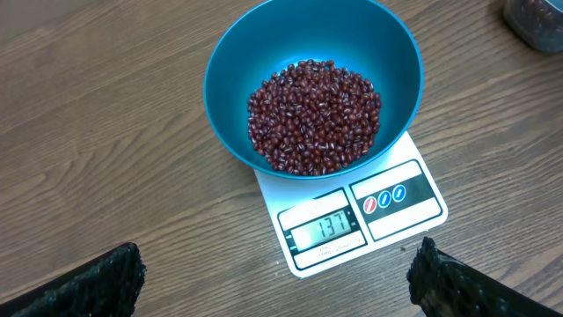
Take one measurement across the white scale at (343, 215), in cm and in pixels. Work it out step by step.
Real size ≈ 15.3 cm
Edge pixels: (273, 226), (428, 169)
Size in pixels = √((428 − 273)² + (226 − 169)²) = 165 px
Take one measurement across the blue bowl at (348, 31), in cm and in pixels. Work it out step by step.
Real size ≈ 16.6 cm
Edge pixels: (203, 89), (422, 89)
Size in pixels = 422 − 203 = 219 px
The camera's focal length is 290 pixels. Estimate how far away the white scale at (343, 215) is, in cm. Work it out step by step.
Distance = focal length × real size ÷ size in pixels = 290 × 15.3 ÷ 165 = 26.9 cm
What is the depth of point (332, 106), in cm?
26.0
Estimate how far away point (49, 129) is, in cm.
37.1
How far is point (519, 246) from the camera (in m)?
0.250
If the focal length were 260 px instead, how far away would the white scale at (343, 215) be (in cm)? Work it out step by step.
Distance = focal length × real size ÷ size in pixels = 260 × 15.3 ÷ 165 = 24.1 cm
